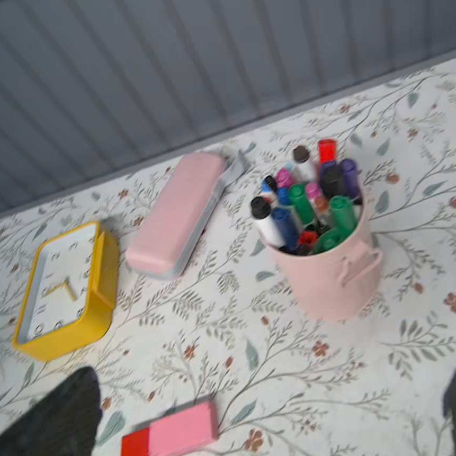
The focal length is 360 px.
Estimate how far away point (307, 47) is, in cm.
52.9
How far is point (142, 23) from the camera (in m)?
0.479
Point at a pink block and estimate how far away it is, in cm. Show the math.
Pixel: (183, 432)
Endpoints: (149, 445), (216, 419)
Span in the image = √((216 - 149)² + (445 - 419)²) = 72 px
True span ≈ 6.4 cm
Depth = focal length × true span / span in the image = 360 × 6.4 / 72 = 32.0 cm
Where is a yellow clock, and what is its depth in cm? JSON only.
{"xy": [66, 311], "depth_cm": 42.7}
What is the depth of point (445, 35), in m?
0.537
